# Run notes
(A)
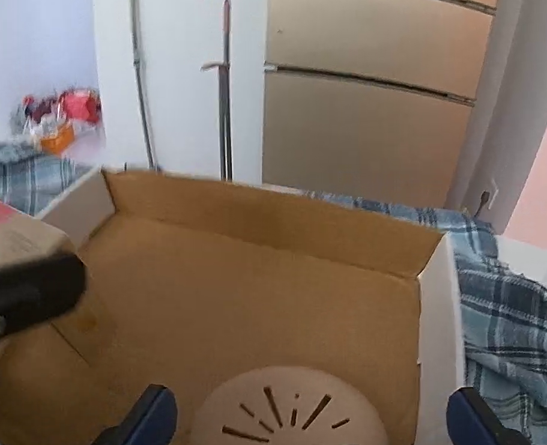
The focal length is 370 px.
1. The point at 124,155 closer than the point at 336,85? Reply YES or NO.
NO
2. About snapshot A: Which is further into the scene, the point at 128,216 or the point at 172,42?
The point at 172,42
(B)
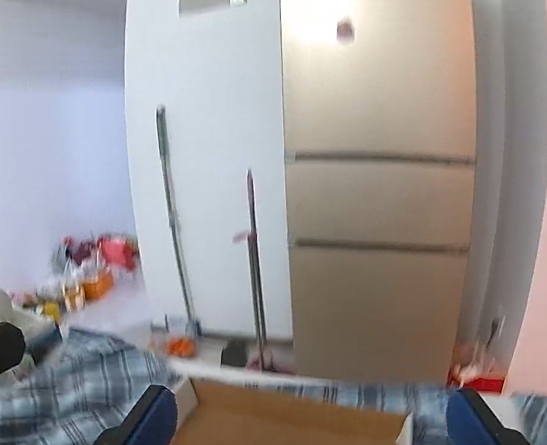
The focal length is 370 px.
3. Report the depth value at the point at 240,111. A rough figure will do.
154 cm
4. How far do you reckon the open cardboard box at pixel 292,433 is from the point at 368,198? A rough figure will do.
74 cm
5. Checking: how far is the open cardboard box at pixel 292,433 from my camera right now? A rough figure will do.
33 cm
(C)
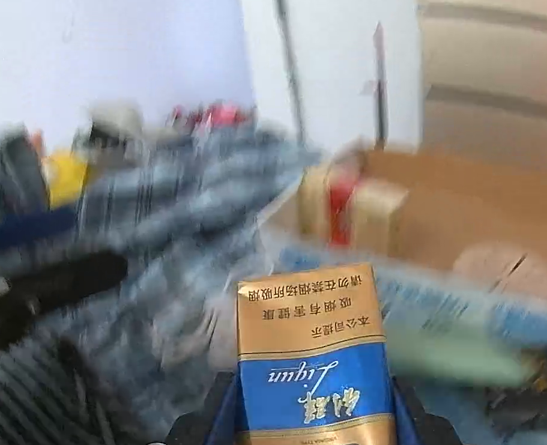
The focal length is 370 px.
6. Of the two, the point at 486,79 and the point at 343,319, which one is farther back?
The point at 486,79
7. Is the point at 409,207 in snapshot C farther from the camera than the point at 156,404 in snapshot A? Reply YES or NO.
YES
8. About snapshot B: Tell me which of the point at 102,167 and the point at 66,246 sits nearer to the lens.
The point at 66,246
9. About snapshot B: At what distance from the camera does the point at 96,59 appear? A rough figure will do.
292 cm
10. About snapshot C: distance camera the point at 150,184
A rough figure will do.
38 cm
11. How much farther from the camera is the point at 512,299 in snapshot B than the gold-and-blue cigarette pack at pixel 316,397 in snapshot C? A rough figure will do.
100 cm
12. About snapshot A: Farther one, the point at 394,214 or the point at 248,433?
The point at 394,214
